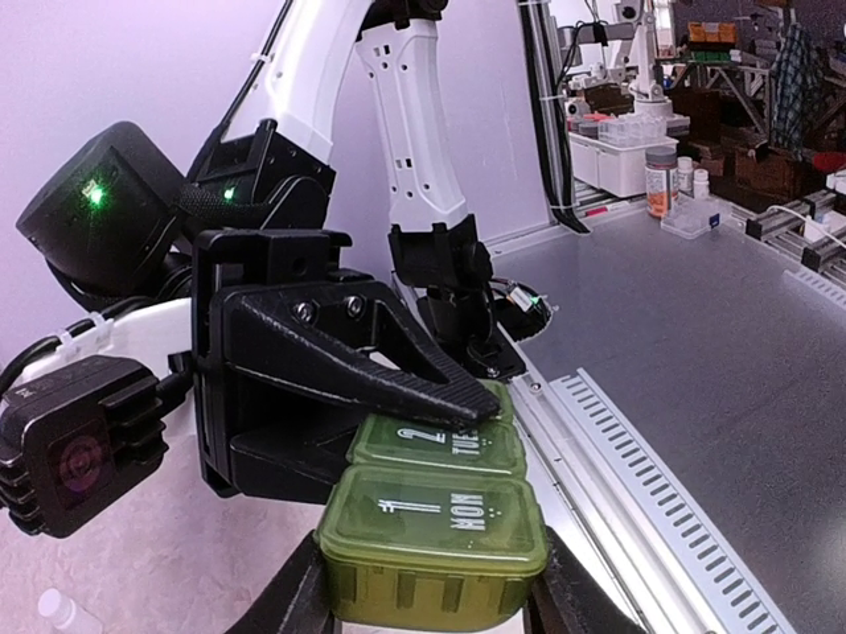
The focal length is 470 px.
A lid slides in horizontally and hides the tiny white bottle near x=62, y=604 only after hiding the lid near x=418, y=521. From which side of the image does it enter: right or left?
Right.

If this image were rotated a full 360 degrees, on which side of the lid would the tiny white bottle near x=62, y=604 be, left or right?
Left.

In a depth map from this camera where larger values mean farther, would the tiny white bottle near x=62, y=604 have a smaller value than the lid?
No.

